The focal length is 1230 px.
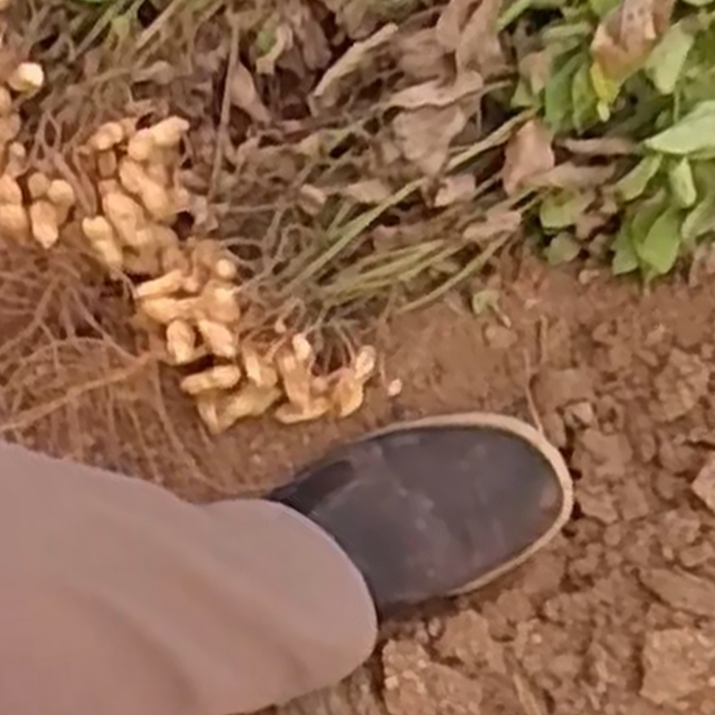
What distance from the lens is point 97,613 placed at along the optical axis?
1.378 feet

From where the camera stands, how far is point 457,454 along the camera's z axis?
66.4cm

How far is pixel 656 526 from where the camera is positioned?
692 mm

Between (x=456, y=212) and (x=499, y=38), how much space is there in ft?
0.307

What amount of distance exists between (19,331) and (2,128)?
11.5cm

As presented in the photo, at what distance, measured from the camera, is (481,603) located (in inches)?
26.29

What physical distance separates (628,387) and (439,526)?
0.498ft

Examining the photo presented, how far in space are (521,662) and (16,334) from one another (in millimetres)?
332

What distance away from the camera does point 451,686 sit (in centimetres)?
65.9

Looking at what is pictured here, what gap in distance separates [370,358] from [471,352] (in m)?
0.067

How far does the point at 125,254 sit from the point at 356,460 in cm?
18.0

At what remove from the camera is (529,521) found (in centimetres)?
65.1

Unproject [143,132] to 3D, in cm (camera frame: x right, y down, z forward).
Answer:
(-12.1, -12.6, 69.6)

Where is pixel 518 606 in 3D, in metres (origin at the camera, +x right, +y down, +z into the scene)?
(0.087, 0.137, 0.676)

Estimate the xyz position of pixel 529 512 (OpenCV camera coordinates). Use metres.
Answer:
(0.090, 0.082, 0.651)

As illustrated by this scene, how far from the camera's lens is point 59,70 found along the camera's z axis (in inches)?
27.72

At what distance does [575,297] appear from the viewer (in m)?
0.730

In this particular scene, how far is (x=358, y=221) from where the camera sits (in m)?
0.643
